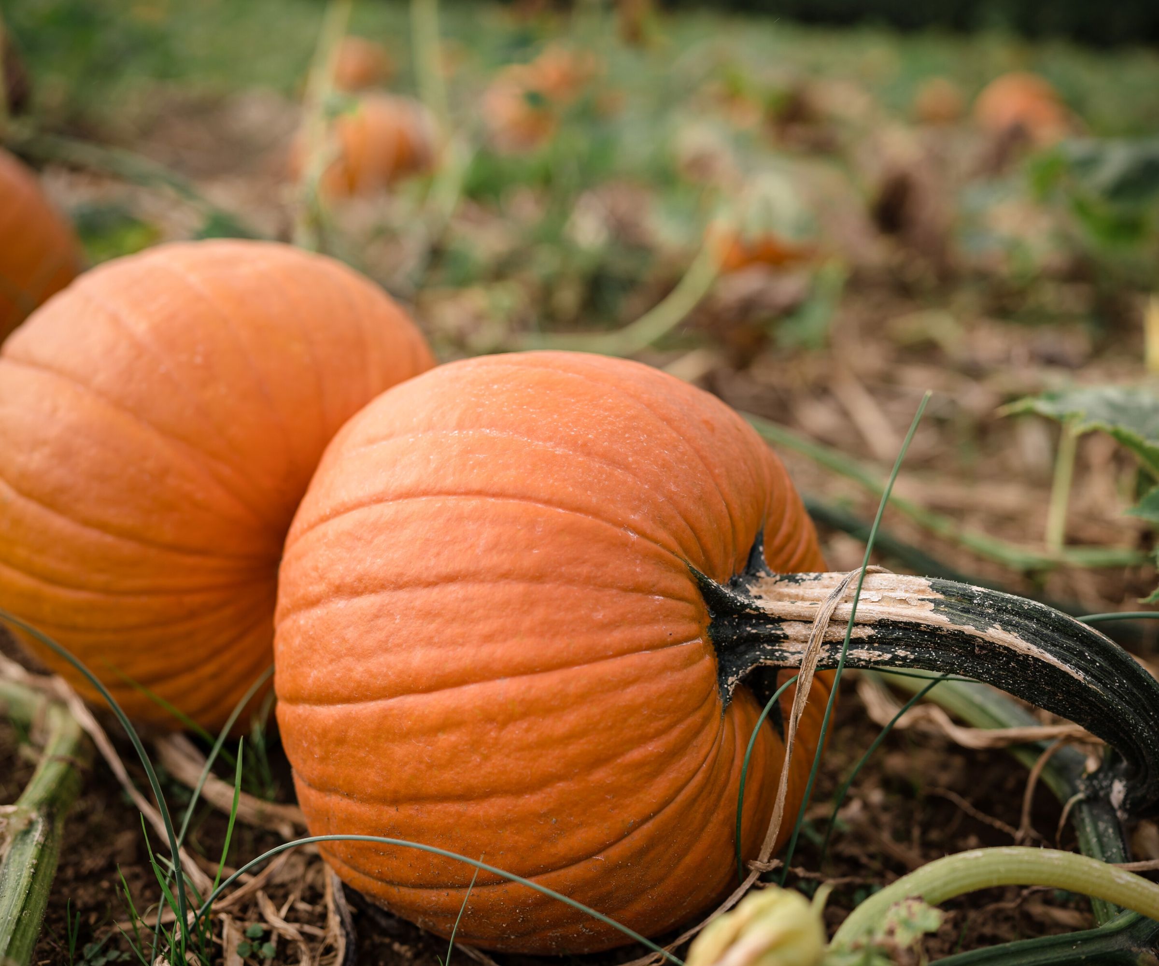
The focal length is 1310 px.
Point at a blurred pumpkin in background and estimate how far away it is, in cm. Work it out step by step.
Position in the image: (374, 145)
Edges: (296, 177), (433, 120)
Span in the image = sqrt((433 - 296)^2 + (177 - 120)^2) = 148 px
Real span ≈ 20.0 cm
Depth = focal length * real span / span in the image = 1310 * 20.0 / 148 = 177.0 cm
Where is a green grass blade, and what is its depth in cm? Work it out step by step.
Position in the image: (850, 634)
Edges: (780, 881), (926, 394)
Span in the image = sqrt((926 - 780)^2 + (881 - 394)^2) = 508 px
Real span ≈ 20.7 cm
Depth = focal length * real span / span in the image = 1310 * 20.7 / 508 = 53.4 cm
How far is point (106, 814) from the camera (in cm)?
67.0
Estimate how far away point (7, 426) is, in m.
0.662
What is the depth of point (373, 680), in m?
0.540
